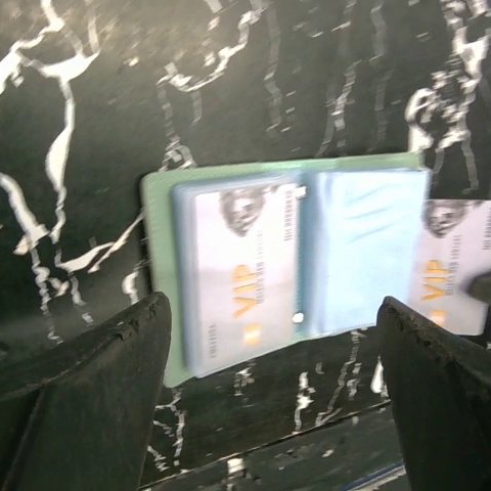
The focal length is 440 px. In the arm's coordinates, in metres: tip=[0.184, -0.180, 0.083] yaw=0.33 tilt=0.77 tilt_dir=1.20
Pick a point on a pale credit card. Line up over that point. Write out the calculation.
Pale credit card: at (463, 222)
Going straight down, the gripper lands at: (205, 255)
Gap right in the image ≈ 0.131 m
Gap up in the image ≈ 0.005 m
Image right, in the arm's axes = (cos(yaw), sin(yaw)) = (cos(0.33), sin(0.33)) = (0.946, 0.324)
Image up, in the arm's axes = (-sin(yaw), cos(yaw)) = (-0.324, 0.946)
Move = gap right × image right + gap up × image up = 0.131 × (0.946, 0.324) + 0.005 × (-0.324, 0.946) = (0.122, 0.047) m
Target = tip + move = (0.184, -0.180) + (0.122, 0.047) = (0.306, -0.133) m
Distance to move = √(0.122² + 0.047²) = 0.131 m
Lined up already (within 0.02 m)? 0.131 ≥ 0.02, so no
